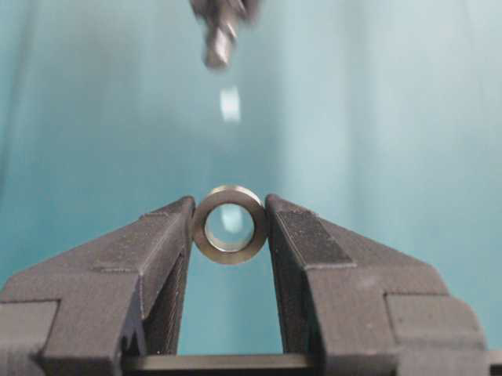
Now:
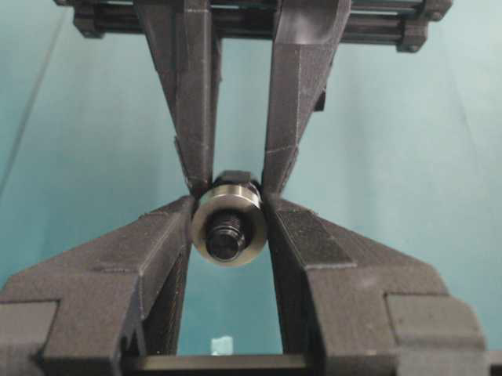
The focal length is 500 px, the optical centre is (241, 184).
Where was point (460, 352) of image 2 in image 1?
on the gripper
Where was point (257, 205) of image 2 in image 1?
moved
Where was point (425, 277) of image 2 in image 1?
on the gripper
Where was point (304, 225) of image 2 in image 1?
on the gripper
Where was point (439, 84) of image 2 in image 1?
out of view
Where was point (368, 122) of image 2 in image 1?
[374, 29]
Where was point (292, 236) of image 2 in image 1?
on the gripper
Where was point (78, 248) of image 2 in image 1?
on the gripper
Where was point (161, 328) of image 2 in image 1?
on the gripper
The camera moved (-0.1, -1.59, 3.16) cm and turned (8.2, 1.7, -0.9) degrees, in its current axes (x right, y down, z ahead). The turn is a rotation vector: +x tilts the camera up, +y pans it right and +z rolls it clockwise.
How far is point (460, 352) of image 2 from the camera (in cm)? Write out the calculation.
In image 1: it moves with the camera, so can't triangulate
Estimated depth ≈ 6.8 cm
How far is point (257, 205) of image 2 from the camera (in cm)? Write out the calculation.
In image 1: it moved, so can't triangulate
Estimated depth ≈ 14.8 cm
